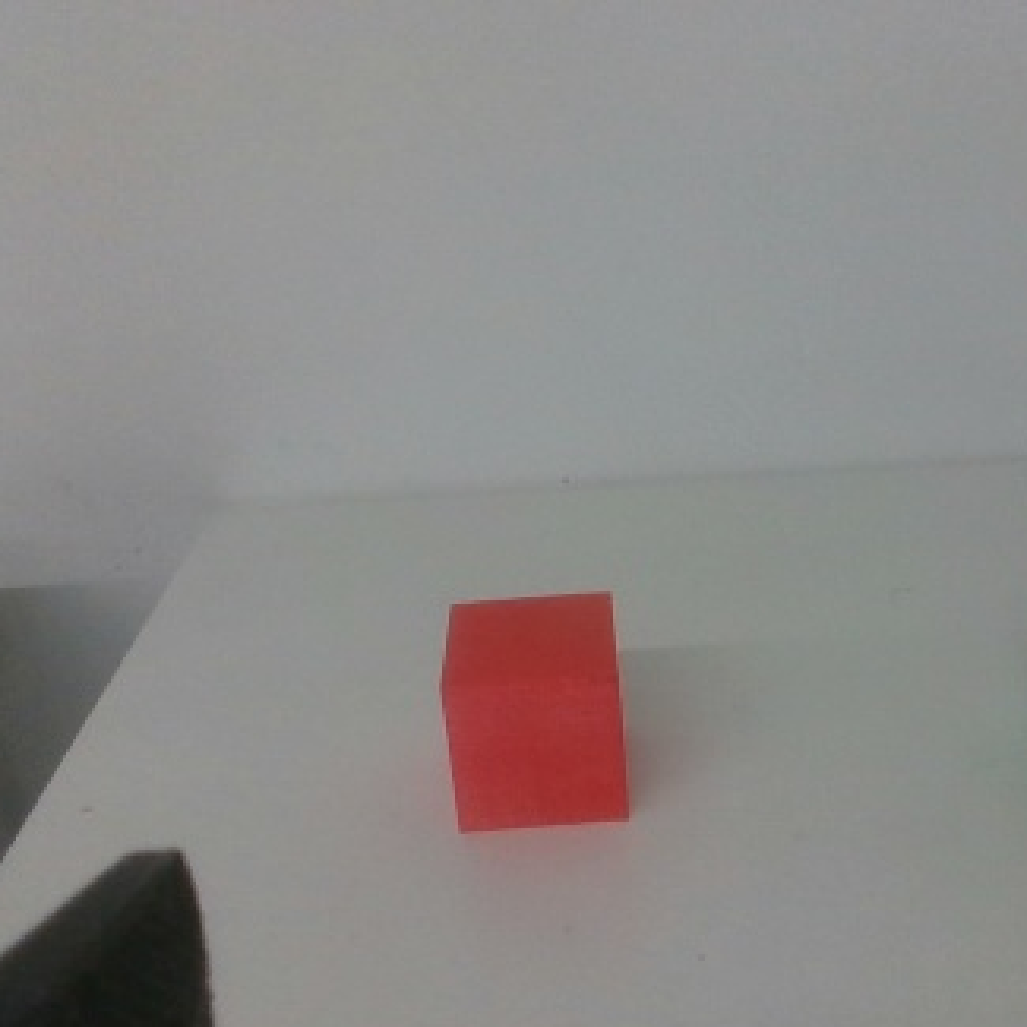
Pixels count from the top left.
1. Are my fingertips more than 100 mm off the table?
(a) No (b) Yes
b
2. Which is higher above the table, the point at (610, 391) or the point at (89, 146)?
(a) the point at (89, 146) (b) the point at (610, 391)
a
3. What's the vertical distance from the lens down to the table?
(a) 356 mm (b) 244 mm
b
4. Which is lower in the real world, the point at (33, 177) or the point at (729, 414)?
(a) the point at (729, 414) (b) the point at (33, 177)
a
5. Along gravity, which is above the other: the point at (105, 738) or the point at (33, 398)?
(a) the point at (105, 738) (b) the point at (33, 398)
b
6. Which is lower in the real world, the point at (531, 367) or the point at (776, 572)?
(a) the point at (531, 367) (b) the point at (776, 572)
b
